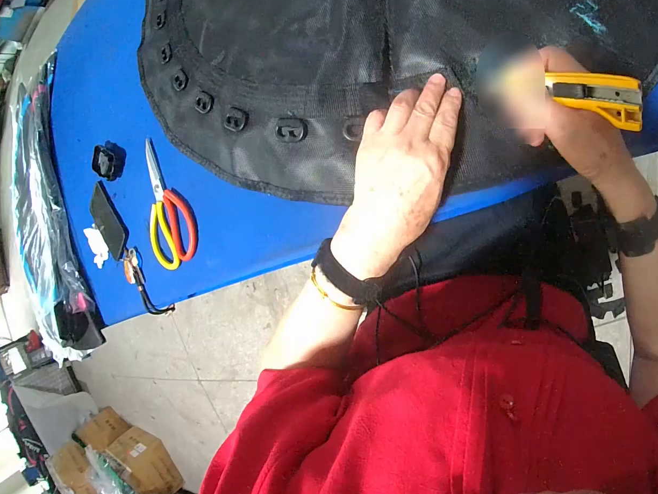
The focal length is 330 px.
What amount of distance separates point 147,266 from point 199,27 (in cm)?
40.4

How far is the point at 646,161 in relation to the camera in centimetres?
66.7

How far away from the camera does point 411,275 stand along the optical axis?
1.319ft

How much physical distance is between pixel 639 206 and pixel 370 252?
24.4 cm

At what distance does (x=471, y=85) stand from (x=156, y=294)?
57.1 cm

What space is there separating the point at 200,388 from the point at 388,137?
1.937 m

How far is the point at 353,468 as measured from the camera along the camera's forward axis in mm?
177

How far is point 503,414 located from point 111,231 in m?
0.700

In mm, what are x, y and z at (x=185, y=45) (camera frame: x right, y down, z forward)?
(-241, -311, 416)

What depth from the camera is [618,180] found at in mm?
186

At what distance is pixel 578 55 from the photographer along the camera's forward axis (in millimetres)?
221

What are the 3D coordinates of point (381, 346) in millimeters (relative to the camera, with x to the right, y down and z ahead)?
(59, 114, 366)

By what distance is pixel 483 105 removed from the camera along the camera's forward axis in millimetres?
274

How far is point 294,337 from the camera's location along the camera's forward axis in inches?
13.33

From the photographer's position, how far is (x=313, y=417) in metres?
0.250

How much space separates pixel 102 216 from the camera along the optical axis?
1.912ft

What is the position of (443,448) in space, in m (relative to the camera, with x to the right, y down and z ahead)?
(0.067, 0.128, 0.172)
